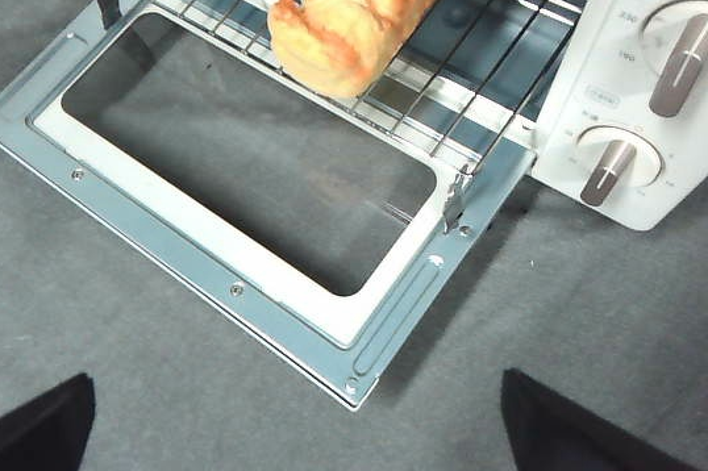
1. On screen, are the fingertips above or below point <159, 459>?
The fingertips appear above point <159, 459> in the photo.
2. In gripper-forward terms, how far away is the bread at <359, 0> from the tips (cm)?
The bread at <359, 0>: 18.0 cm.
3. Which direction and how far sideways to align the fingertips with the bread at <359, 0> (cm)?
My estimate is 2.7 cm to the right.
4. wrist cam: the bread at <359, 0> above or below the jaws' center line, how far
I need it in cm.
The bread at <359, 0> is 7.9 cm up.
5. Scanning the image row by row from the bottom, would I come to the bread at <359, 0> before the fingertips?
No.
